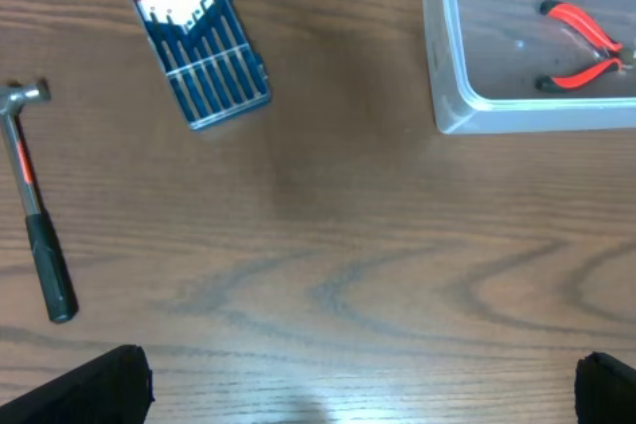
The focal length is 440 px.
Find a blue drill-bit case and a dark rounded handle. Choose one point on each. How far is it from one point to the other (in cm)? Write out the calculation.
Blue drill-bit case: at (210, 62), depth ~ 34.5 cm
Dark rounded handle: at (58, 291), depth ~ 31.5 cm
Offset in the image plane ~ 20.3 cm
Depth offset = 34.5 - 31.5 = 3.0 cm
Total distance = sqrt(offset in the image plane**2 + depth offset**2) = sqrt(20.3**2 + 3.0**2) = 20.5 cm
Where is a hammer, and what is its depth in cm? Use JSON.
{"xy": [2, 98], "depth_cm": 32.8}
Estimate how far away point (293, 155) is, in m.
0.35
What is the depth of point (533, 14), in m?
0.39
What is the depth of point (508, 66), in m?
0.39
